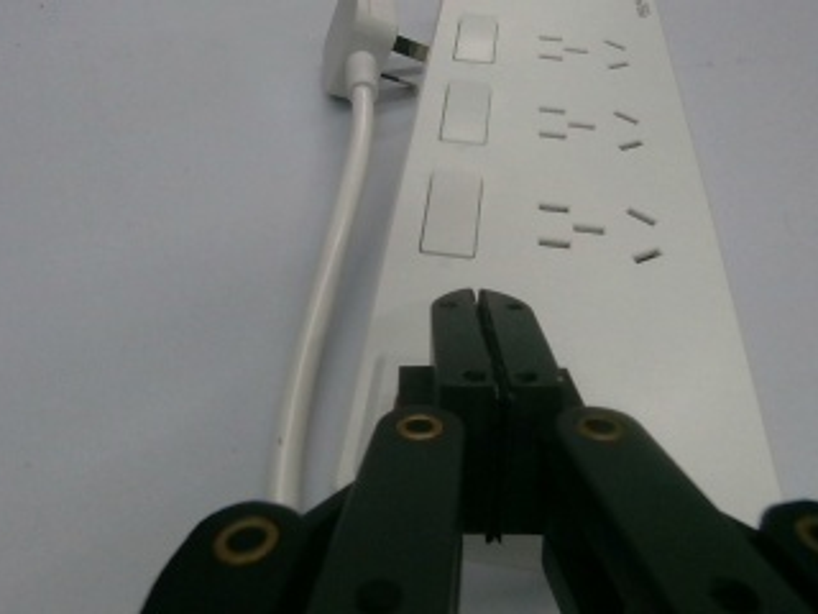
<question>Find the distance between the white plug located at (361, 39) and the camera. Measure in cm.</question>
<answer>19.0</answer>
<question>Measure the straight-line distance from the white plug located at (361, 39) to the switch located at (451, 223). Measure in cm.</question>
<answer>8.9</answer>
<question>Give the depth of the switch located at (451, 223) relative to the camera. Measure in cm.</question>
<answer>14.3</answer>
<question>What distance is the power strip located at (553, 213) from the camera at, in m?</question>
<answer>0.147</answer>
